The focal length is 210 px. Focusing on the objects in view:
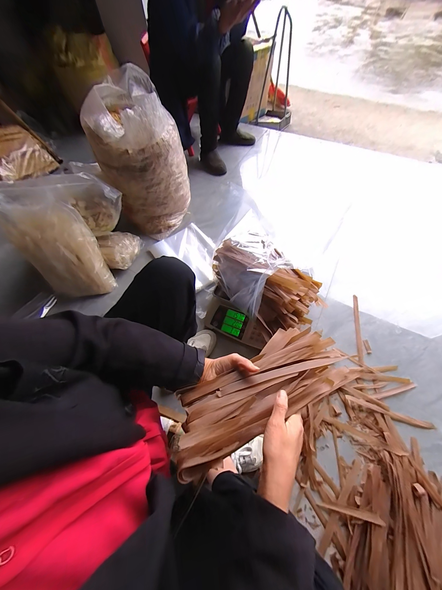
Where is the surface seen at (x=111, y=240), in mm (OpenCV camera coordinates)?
(-487, -244, 928)

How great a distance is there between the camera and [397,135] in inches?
59.25

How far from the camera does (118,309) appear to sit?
1.446 ft

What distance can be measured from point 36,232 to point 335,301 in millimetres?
1146

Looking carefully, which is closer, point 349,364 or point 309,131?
point 349,364

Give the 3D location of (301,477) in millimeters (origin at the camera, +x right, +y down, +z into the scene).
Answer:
(226, 514, 590)

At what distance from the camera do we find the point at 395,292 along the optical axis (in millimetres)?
909

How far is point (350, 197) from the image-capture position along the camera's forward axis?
5.227ft

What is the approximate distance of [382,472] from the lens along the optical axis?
1.912ft

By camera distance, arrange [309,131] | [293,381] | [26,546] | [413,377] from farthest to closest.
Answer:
[309,131] → [413,377] → [293,381] → [26,546]

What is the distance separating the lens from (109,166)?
2.777 feet

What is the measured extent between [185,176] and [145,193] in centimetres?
22.1

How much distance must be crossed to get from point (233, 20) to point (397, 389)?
4.684ft

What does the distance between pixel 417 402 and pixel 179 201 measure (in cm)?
121.3

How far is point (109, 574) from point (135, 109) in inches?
38.73

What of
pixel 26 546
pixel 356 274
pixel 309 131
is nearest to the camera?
pixel 26 546

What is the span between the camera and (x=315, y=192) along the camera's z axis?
69.46 inches

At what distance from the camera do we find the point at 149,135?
0.756 m

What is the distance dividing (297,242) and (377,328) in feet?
4.592

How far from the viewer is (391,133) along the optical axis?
1.522 m

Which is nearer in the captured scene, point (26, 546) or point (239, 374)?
point (26, 546)

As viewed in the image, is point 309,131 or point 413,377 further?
point 309,131

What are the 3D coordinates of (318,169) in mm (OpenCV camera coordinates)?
(758, -975, 1626)
